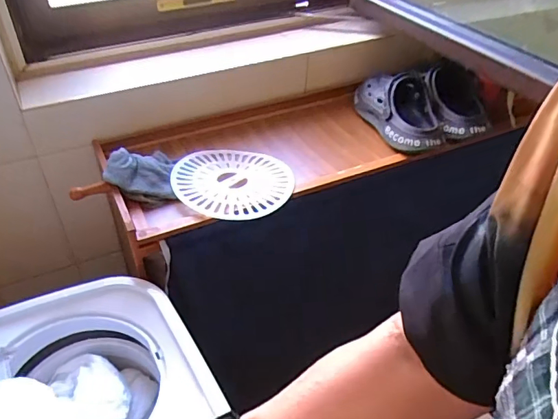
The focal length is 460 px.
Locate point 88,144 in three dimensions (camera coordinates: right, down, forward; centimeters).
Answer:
(-39.2, -13.3, 93.1)

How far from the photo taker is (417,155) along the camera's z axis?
3.125 ft

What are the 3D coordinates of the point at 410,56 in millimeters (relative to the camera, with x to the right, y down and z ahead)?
(324, -379, 1211)

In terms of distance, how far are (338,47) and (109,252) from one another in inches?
29.05

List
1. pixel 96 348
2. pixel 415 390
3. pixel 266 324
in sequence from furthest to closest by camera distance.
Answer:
1. pixel 266 324
2. pixel 96 348
3. pixel 415 390

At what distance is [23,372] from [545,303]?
2.321 ft

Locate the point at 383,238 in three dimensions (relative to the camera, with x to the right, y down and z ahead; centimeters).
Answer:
(18.8, 5.4, 86.8)

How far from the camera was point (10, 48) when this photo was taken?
2.845ft

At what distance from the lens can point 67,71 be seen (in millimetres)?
983

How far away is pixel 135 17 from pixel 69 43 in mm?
166

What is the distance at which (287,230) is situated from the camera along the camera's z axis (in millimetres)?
854

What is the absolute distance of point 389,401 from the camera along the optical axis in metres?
0.319

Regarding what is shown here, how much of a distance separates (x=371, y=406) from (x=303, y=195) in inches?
22.52

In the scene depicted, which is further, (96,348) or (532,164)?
(96,348)

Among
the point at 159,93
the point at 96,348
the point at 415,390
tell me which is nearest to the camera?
the point at 415,390

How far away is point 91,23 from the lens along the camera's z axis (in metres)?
1.017

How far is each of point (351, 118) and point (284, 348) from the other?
0.535 meters

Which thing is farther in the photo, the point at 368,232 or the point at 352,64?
the point at 352,64

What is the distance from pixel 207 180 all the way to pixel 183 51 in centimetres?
38.4

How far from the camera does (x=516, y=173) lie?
252 mm

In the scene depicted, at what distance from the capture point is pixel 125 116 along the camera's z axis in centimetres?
93.3

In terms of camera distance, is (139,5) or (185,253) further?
(139,5)

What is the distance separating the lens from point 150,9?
41.65 inches
